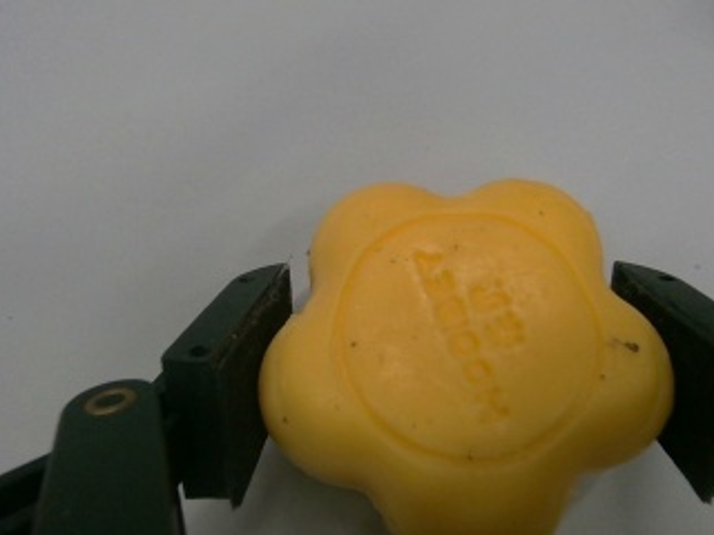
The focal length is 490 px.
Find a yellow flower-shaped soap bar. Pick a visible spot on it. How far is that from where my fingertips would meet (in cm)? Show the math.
Where the fingertips would meet: pixel (440, 299), depth ≈ 11.4 cm
Yellow flower-shaped soap bar: pixel (467, 373), depth ≈ 6.3 cm
Forward = object depth - fingertip depth = 6.3 - 11.4 = -5.1 cm
Right of the fingertips ≈ -0.1 cm
Down from the fingertips ≈ 0.6 cm
Distance = √(forward² + right² + down²) = √((-5.1)² + (-0.1)² + 0.6²) = 5.1 cm
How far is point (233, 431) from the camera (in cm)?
6.9
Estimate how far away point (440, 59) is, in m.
0.136
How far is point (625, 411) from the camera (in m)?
0.065
